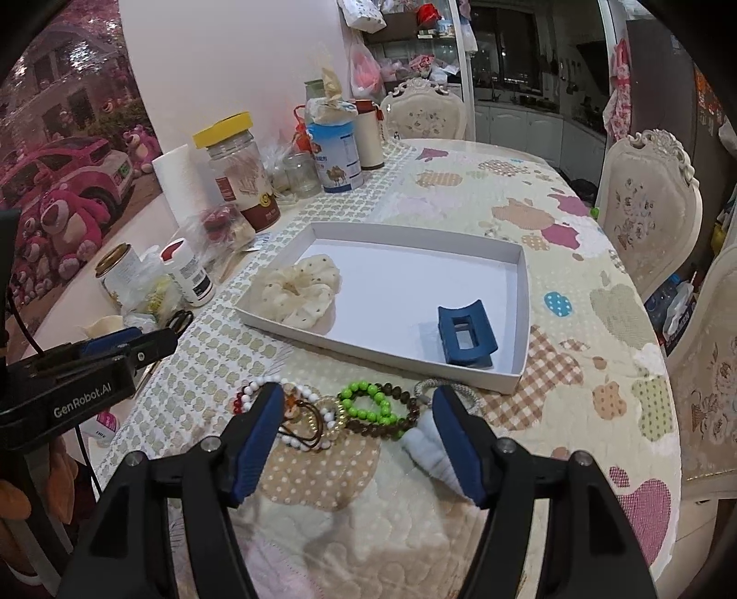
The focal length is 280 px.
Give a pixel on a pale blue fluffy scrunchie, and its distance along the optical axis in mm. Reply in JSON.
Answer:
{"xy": [431, 444], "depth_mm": 192}

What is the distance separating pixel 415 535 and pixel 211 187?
64.9 centimetres

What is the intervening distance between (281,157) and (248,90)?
0.272 m

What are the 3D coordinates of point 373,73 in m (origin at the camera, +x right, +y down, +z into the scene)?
(0.091, -1.268, 1.079)

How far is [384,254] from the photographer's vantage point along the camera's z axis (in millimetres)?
407

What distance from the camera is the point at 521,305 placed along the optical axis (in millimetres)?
280

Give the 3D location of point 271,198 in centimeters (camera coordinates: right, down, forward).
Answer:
(-18.0, -25.0, 54.9)

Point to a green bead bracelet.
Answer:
[368,401]

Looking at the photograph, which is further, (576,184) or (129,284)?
(576,184)

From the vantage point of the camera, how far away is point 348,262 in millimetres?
408

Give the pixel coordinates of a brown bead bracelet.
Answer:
(396, 419)

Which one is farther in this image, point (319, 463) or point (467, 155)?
point (467, 155)

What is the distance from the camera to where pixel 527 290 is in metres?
0.275

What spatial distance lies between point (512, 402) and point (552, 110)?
144.98 inches

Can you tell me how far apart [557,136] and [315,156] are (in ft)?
10.659

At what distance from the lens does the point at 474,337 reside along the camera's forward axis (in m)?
0.276

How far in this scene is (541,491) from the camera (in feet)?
0.199

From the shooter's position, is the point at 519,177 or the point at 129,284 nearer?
the point at 129,284

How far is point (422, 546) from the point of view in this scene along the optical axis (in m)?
0.160

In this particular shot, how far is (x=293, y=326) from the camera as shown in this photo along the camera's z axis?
0.311 metres

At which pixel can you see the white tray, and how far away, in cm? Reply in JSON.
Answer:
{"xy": [516, 317], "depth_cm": 28.7}
